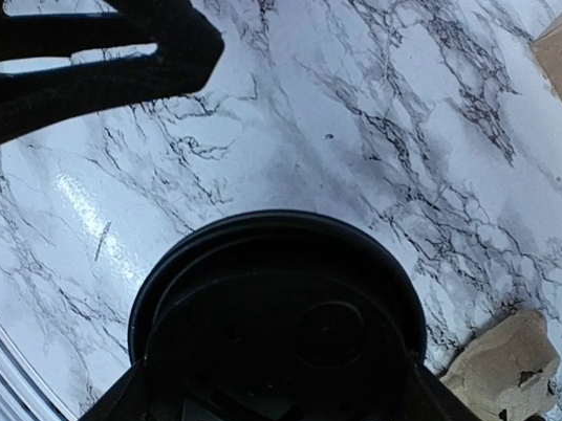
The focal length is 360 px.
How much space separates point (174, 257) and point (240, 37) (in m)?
0.171

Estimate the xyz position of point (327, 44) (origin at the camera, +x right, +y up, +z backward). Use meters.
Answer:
(0.031, 0.107, -0.216)

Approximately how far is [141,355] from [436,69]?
0.241 meters

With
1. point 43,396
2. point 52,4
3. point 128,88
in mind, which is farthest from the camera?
point 43,396

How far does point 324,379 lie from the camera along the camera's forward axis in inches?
3.38

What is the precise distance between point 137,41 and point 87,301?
0.604ft

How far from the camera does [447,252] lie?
232 millimetres

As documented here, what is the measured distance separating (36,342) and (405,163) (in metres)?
0.292

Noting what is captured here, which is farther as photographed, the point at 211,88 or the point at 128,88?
the point at 211,88

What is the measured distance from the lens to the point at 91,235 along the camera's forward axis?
21.3cm

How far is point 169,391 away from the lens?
0.283 feet

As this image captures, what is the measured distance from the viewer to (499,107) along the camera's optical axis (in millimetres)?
228

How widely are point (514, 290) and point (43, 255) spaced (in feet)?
1.142

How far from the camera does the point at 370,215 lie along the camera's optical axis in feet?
0.740

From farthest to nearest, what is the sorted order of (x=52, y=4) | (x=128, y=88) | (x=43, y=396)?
(x=43, y=396), (x=52, y=4), (x=128, y=88)

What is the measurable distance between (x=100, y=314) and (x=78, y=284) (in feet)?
0.083

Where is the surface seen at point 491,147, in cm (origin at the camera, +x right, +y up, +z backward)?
(15.2, 4.5, -23.0)

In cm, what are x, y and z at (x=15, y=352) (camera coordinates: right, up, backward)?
(-20.5, -11.3, -21.4)

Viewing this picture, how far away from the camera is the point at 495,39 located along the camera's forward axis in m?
0.225

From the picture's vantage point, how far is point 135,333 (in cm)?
9.4

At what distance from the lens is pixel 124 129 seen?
0.210 m

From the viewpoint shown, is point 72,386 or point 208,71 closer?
point 208,71
